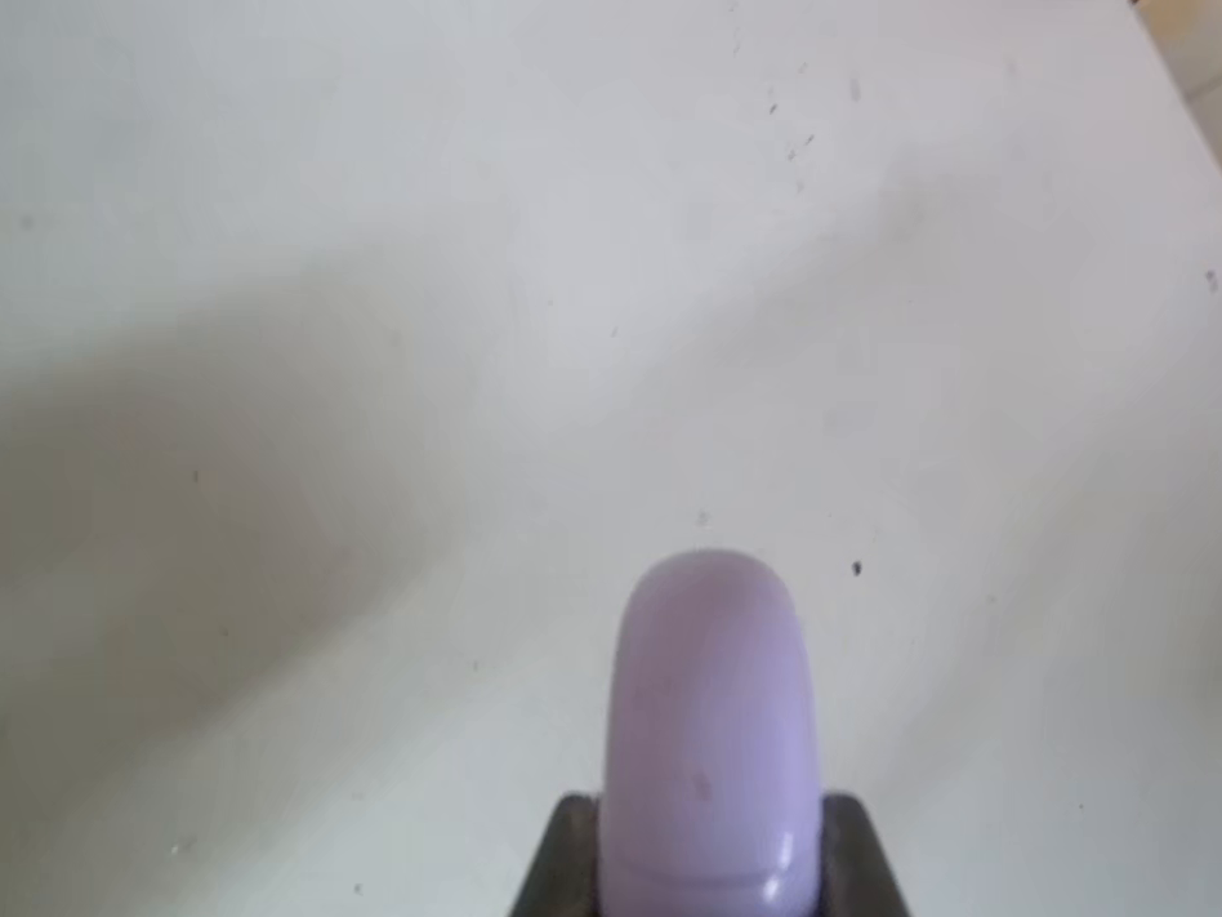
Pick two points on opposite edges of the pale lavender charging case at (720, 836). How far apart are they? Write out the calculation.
Real span ~ 1.9 cm
Edges: (598, 832), (818, 840)
Apparent span = sqrt((818 - 598)**2 + (840 - 832)**2) = 220 px
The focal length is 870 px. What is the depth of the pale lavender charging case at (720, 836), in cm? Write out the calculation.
Distance = focal length * real span / apparent span = 870 * 1.9 / 220 = 7.5 cm
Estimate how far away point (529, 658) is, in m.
0.18
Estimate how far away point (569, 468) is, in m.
0.20
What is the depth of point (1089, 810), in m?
0.27
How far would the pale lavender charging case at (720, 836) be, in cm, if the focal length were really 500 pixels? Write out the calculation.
Distance = focal length * real span / apparent span = 500 * 1.9 / 220 = 4.3 cm
